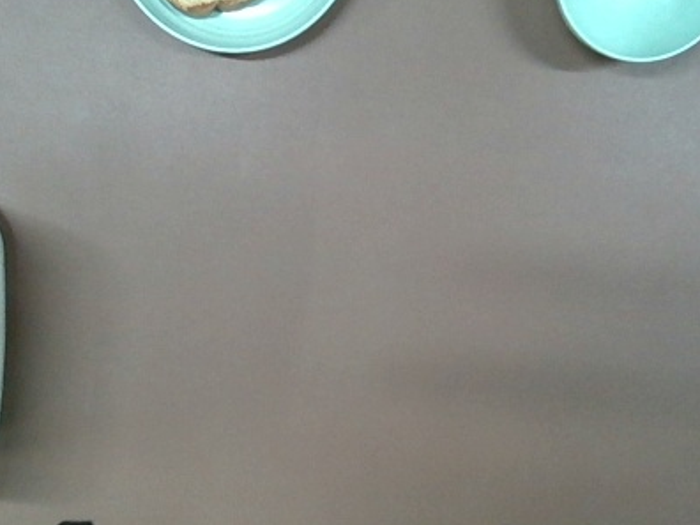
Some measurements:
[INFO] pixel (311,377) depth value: 62 centimetres
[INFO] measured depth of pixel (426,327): 62 centimetres
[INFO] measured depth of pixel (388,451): 63 centimetres
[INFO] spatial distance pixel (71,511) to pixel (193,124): 39 centimetres
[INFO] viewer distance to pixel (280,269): 61 centimetres
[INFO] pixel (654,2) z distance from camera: 56 centimetres
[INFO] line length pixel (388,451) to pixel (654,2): 44 centimetres
